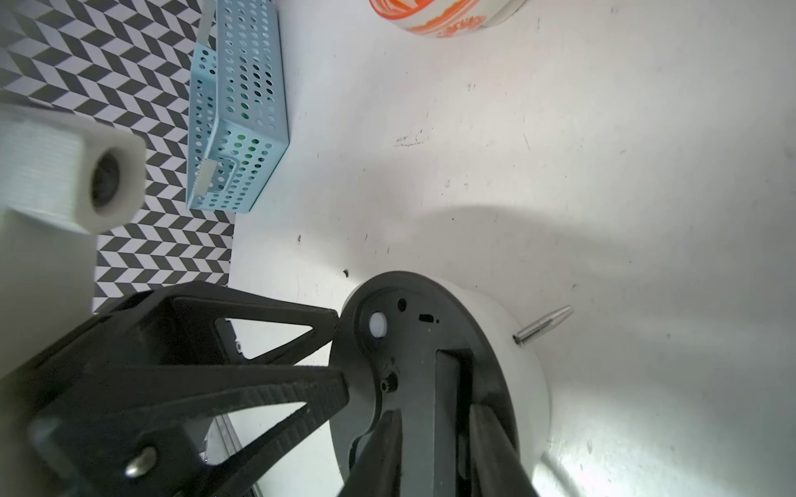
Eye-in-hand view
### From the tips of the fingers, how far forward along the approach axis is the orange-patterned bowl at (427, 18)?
~107mm

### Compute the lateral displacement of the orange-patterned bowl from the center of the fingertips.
1mm to the left

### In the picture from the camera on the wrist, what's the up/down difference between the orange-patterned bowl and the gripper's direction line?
126mm up

